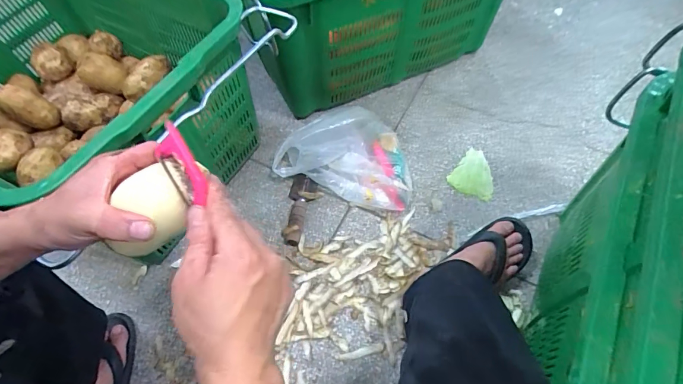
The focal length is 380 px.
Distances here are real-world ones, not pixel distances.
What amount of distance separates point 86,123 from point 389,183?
0.713m

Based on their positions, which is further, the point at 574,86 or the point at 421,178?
the point at 574,86

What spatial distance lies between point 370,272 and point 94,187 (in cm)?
54.9

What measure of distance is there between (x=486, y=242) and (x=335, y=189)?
34.2cm

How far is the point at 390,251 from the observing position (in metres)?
0.784

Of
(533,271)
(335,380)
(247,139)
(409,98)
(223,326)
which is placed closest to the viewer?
(223,326)

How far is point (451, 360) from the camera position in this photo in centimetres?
40.0

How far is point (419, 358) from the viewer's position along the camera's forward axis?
0.448 metres

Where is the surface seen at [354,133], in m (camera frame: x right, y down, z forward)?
(0.032, -0.140, 0.903)

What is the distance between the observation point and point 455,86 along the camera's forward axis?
1.017 m

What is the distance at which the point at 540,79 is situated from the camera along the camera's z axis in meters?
1.035

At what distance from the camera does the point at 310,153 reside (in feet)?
2.823

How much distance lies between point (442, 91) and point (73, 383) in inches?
38.66

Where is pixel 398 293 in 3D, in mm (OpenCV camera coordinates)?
(111, 199, 737)

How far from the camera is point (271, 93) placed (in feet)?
3.429

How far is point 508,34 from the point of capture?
45.35 inches

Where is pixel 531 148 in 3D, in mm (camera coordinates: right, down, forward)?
(465, -107, 921)

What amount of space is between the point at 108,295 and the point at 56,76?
557 mm

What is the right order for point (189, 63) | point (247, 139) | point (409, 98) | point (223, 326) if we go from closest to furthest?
point (223, 326) < point (189, 63) < point (247, 139) < point (409, 98)

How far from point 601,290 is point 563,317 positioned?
0.098 metres

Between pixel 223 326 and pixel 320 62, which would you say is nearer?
pixel 223 326

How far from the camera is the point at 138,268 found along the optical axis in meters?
0.791

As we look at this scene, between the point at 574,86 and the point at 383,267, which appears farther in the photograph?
the point at 574,86
